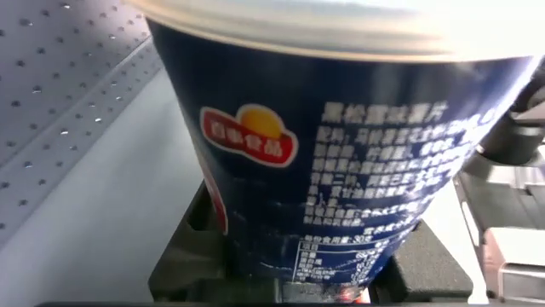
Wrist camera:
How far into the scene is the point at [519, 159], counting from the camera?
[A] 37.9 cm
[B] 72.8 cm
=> [A] 37.9 cm
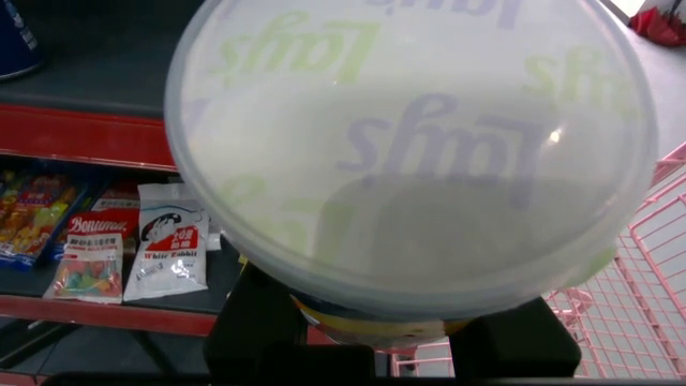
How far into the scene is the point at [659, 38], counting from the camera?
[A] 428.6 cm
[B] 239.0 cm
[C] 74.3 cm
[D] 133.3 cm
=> [B] 239.0 cm
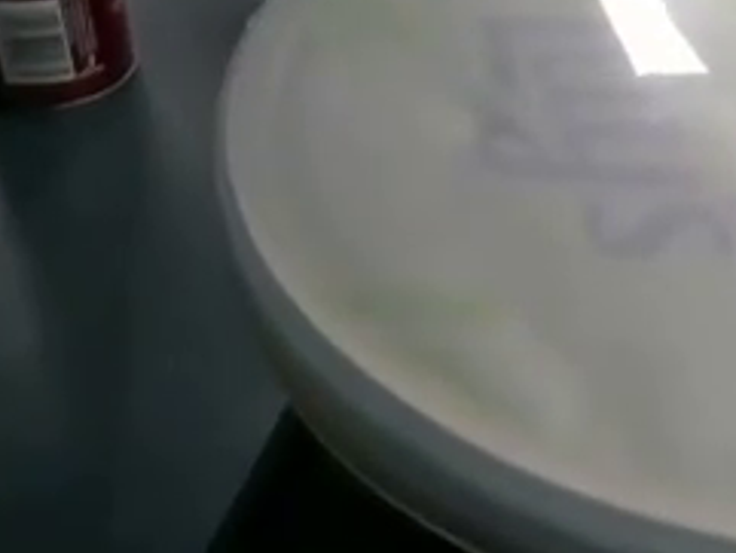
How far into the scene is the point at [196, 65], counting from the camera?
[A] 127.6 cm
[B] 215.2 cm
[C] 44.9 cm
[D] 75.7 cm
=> [C] 44.9 cm
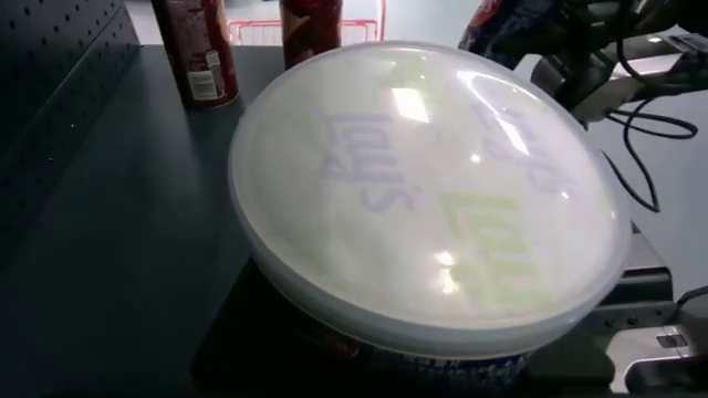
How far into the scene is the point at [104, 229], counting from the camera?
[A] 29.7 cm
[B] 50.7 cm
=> [A] 29.7 cm
